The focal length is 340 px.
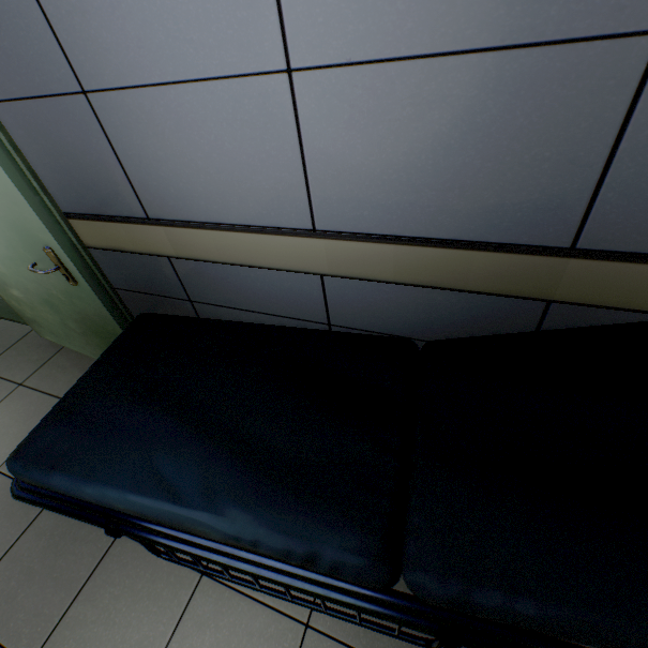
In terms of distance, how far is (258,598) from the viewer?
142cm

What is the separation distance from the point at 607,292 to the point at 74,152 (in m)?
2.02

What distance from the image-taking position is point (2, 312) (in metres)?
3.15

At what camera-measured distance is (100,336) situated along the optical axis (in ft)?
7.02

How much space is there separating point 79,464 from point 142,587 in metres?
0.86

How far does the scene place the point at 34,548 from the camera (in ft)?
5.44

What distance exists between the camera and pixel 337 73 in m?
0.91

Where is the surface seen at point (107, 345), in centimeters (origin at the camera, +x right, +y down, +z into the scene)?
(-140, 14, 219)

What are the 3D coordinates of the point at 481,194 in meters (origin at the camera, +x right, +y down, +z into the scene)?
(0.45, -0.37, 0.99)

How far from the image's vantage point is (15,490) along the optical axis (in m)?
1.19

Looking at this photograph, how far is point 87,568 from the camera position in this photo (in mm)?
1571

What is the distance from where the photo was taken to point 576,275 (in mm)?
1007

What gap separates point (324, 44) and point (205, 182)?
64cm

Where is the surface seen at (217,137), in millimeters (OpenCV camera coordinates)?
(-360, -631, 1151)

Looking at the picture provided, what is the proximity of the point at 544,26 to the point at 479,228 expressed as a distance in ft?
1.55

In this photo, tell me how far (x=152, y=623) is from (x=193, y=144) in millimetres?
1890

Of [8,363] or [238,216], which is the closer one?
[238,216]

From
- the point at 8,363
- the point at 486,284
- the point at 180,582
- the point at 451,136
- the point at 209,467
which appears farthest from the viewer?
the point at 8,363

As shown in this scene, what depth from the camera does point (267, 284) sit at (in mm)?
1569

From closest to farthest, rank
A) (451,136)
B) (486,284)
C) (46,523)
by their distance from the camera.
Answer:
(451,136)
(486,284)
(46,523)

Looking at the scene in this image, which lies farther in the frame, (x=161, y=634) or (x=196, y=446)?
(x=161, y=634)

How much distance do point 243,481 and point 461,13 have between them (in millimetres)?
1247

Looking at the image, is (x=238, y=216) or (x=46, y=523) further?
(x=46, y=523)
